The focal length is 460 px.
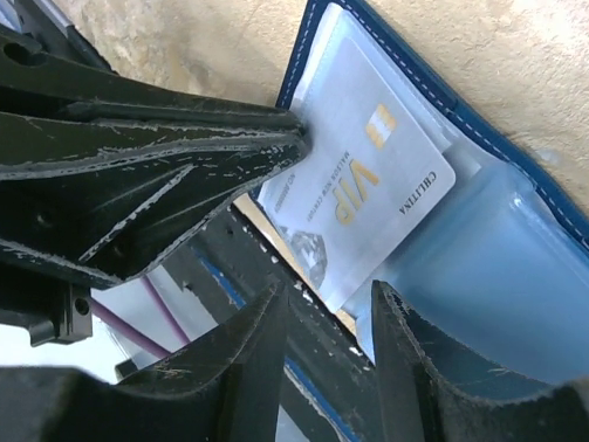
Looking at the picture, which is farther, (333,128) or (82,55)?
(82,55)

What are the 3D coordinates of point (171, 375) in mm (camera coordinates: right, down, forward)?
(-19, 25, 74)

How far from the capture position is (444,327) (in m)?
0.13

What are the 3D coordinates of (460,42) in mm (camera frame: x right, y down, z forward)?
(40, -43, 109)

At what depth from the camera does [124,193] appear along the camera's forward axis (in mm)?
145

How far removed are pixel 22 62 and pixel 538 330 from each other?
5.91 inches

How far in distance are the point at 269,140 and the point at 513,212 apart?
7.4 centimetres

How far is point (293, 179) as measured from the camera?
17.2cm

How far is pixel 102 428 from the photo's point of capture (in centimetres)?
4.1

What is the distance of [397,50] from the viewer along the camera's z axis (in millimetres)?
119

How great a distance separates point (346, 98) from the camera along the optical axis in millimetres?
134

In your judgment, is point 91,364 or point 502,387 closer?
point 502,387

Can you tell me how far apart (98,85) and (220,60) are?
7.2 cm

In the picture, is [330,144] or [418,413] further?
[330,144]

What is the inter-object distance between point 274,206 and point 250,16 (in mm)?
71

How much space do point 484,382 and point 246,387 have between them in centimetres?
4.1

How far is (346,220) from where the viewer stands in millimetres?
155

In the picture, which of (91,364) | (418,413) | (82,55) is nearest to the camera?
(418,413)

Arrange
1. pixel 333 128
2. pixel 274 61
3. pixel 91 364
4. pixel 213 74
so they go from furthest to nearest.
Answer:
pixel 91 364
pixel 213 74
pixel 274 61
pixel 333 128

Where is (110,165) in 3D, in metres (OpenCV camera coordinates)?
(-0.047, -0.014, 0.123)

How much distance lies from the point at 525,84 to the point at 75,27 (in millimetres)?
299

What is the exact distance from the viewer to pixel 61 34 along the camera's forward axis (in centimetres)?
32.2

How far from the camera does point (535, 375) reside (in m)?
0.12
